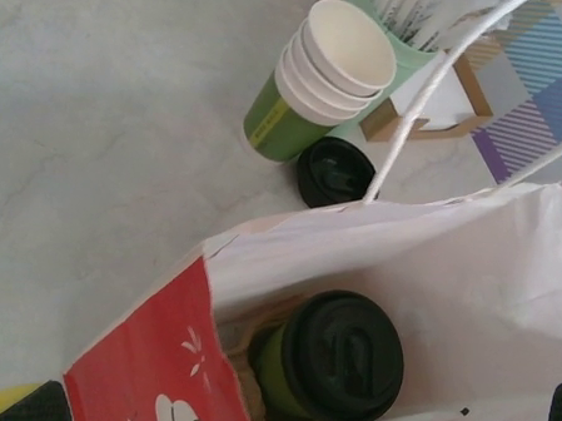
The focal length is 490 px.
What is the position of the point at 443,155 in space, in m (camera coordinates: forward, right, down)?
(0.679, 0.228, -0.076)

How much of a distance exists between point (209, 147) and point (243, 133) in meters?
0.05

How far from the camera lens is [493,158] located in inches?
31.47

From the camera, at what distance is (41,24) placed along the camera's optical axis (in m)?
0.45

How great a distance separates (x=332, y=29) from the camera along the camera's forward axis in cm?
40.0

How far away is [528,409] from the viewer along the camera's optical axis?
0.870 ft

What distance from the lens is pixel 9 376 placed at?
0.32 meters

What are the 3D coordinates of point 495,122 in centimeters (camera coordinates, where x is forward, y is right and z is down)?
(78.7, 35.0, -14.4)

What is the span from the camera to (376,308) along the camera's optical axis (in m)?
0.32

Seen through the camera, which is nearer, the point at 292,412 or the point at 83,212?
the point at 292,412

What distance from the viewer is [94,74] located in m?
0.45

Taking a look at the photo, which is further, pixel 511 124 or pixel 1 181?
pixel 511 124

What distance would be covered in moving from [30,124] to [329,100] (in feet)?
0.79

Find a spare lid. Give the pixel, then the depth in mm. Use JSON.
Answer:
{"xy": [334, 171], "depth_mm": 527}

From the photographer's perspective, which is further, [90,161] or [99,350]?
[90,161]

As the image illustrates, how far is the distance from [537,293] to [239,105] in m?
0.36

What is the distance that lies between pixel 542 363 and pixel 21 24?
1.573 feet

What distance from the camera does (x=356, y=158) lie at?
0.53m
